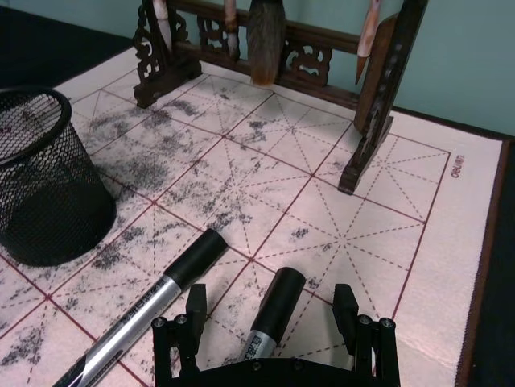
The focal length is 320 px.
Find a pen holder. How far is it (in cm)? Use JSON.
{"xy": [39, 186], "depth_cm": 19.0}
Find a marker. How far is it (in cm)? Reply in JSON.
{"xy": [160, 297], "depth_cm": 20.0}
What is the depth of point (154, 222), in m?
0.257
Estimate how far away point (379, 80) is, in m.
0.233
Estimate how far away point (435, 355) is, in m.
0.185
